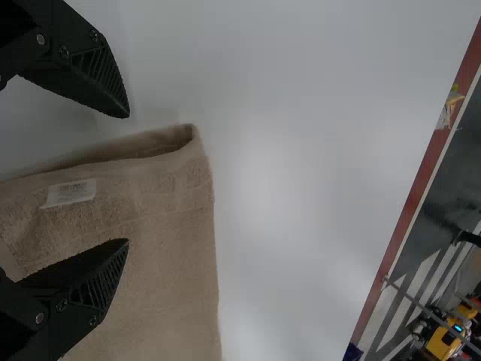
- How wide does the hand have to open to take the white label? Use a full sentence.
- The width of the white label is 13 mm.
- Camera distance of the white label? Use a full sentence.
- The z-distance from the camera to the white label is 180 mm.
